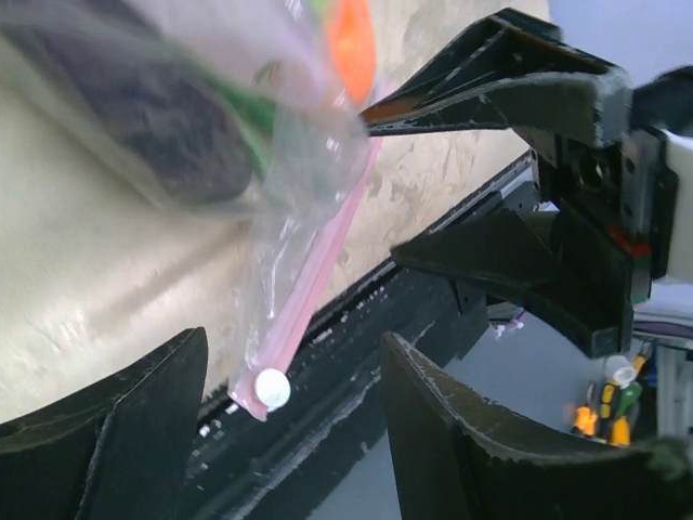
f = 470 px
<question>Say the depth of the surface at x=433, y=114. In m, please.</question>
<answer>0.197 meters</answer>
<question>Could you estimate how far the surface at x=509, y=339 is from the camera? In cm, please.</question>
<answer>54.2 centimeters</answer>
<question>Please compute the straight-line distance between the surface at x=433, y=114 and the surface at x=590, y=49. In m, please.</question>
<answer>0.561 meters</answer>
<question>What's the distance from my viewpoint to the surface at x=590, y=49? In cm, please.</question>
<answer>63.1 centimeters</answer>
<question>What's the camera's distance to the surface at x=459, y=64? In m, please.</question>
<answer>0.211 meters</answer>
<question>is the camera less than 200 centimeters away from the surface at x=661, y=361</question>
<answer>yes</answer>
